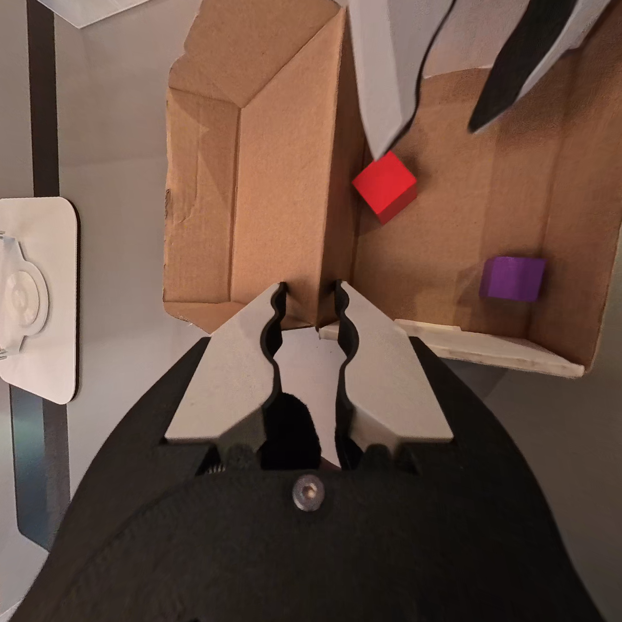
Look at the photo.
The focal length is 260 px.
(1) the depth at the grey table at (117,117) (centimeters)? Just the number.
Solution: 24.3
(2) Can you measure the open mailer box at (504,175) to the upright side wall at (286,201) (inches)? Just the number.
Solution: 4.7
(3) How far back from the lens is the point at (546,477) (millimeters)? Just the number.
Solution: 145
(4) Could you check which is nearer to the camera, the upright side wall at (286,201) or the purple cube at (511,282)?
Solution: purple cube
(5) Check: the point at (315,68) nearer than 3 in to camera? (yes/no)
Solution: no
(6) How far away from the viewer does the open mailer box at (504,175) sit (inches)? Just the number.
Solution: 5.5
